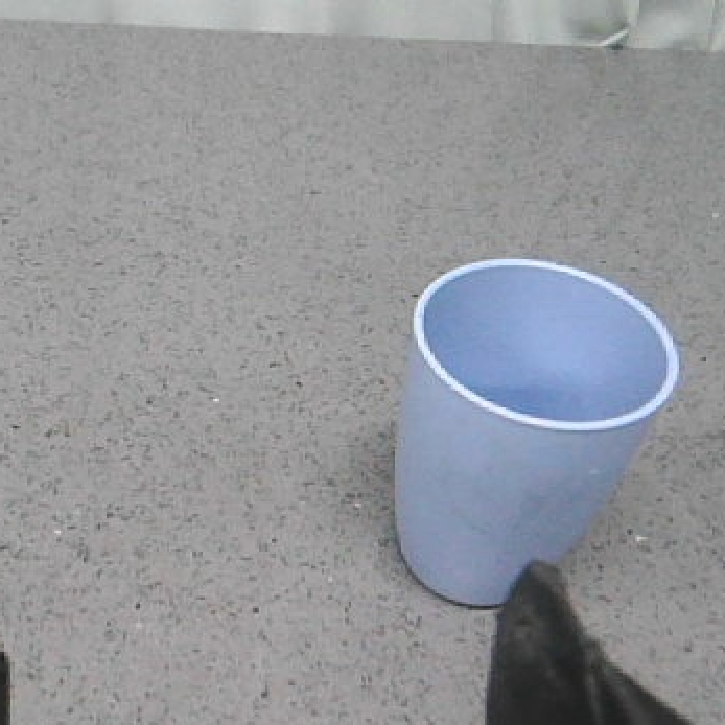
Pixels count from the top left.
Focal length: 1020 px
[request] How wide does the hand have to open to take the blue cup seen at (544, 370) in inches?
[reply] 2.9
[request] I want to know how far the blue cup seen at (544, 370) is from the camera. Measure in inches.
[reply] 14.1
